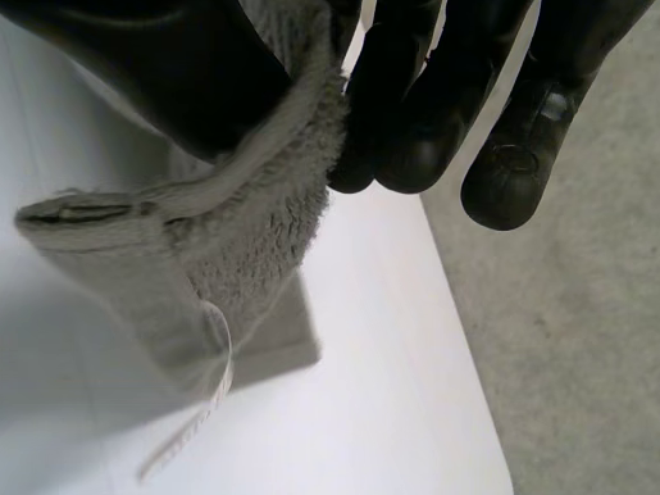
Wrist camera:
Query: Guess how far the spot at pixel (44, 471) is from the lens.
Result: 0.25 m
Query: Work out how far the small white label is from the camera's viewpoint.
Result: 0.33 m
